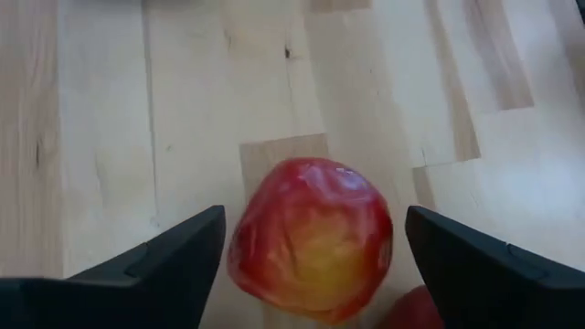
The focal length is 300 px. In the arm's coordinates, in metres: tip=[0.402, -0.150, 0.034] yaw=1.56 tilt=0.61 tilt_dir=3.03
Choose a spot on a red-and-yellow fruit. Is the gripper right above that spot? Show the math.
Red-and-yellow fruit: pixel (310, 239)
Spot straight below the gripper: (321, 219)
Error right in the picture ≈ -0.006 m
Error up in the picture ≈ -0.007 m
Picture right, in the arm's axes = (cos(yaw), sin(yaw)) = (cos(1.56), sin(1.56)) = (0.011, 1.000)
Picture up, in the arm's axes = (-sin(yaw), cos(yaw)) = (-1.000, 0.011)
Move = error right · picture right + error up · picture up = -0.006 · (0.011, 1.000) + (-0.007) · (-1.000, 0.011) = (0.007, -0.006) m
Goal = tip + move = (0.402, -0.150) + (0.007, -0.006) = (0.409, -0.156) m
Length of the move = √(0.007² + (-0.006)²) = 0.009 m
Lined up (within 0.02 m)? 0.009 < 0.02, so yes
